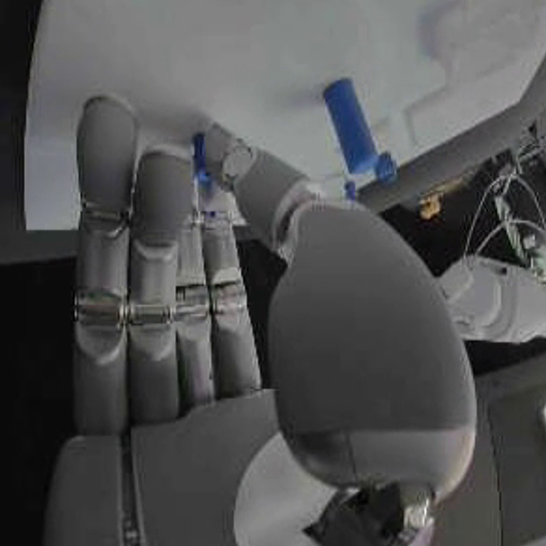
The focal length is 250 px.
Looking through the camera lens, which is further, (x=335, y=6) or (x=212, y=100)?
(x=212, y=100)

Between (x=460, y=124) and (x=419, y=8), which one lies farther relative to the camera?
(x=460, y=124)

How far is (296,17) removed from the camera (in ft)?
0.253

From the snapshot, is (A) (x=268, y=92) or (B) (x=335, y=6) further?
(A) (x=268, y=92)

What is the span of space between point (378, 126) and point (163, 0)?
19.0 cm

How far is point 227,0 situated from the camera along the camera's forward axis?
0.062 metres

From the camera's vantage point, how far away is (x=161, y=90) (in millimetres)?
87

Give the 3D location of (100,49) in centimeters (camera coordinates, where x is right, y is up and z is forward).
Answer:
(-5.8, 5.9, 5.7)

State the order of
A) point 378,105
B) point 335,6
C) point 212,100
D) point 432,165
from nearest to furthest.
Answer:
1. point 335,6
2. point 212,100
3. point 378,105
4. point 432,165

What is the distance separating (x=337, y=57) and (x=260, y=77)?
1.60 inches

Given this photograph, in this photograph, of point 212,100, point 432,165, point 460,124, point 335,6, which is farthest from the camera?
point 432,165

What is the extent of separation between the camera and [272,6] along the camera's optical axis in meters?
0.069

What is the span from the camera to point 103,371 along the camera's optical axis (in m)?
0.068

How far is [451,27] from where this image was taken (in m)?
0.094

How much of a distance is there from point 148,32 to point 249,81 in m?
0.052

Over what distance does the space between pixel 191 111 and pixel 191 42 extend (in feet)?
0.120

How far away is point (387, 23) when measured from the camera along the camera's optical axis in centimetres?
9.0

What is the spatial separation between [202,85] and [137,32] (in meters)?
0.038

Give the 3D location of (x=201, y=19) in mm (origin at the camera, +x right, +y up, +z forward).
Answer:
(-24, 69, 65)

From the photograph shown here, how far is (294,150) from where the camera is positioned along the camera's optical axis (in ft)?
0.617

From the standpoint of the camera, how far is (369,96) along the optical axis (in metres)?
0.145

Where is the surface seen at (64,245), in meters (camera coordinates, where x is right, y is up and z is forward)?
(-0.231, 0.020, 0.217)

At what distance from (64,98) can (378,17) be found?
0.458 ft
